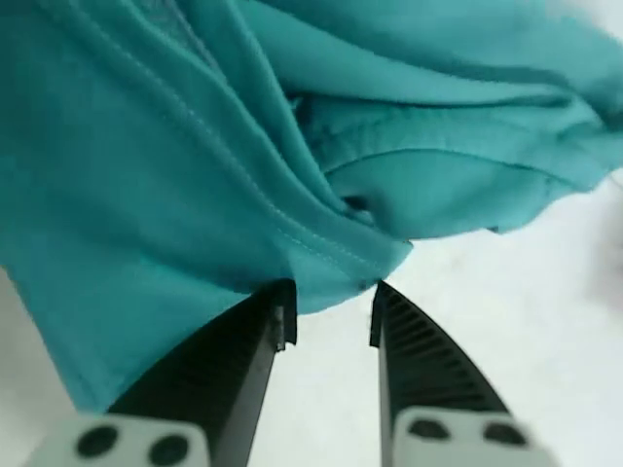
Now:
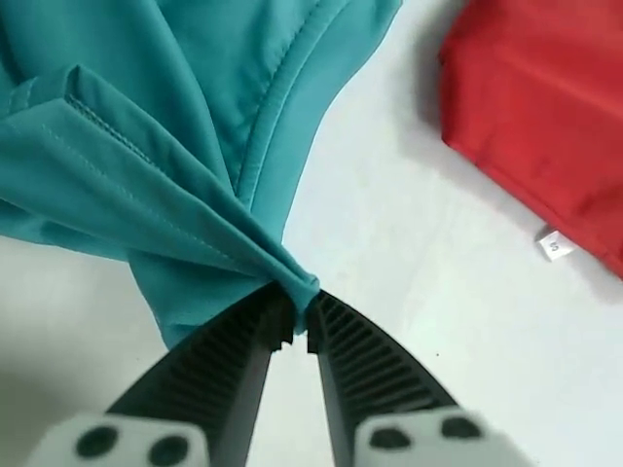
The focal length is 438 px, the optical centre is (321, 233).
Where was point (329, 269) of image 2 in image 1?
hidden
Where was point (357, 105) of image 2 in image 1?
[547, 227]
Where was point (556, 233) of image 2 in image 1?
out of view
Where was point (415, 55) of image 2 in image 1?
out of view
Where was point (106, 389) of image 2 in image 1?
hidden
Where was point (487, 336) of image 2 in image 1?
out of view
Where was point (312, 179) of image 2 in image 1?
[456, 304]
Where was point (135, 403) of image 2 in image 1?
on the gripper
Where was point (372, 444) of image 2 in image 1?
on the gripper
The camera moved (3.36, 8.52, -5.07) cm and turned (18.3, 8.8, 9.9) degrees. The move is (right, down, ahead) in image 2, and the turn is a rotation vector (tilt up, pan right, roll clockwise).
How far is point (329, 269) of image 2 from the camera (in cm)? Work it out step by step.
Match in image 1: hidden, so can't triangulate
Depth ≈ 19.3 cm
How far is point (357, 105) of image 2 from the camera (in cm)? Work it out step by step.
Match in image 1: (547, 227)
Lens distortion: small
Corrected for the turn = (547, 227) rotated by (-18.3, -8.8, -9.9) degrees = (481, 333)
Parallax in y = 333 - 105 = 228 px
Pixels from centre = 333 - 233 = 100 px
Depth = (focal length * move down - pixels from centre * move ahead) / parallax = (438 * 8.52 - 100 * (-5.07)) / 228 = (3731.76 - (-507)) / 228 = 4238.76 / 228 = 18.6 cm
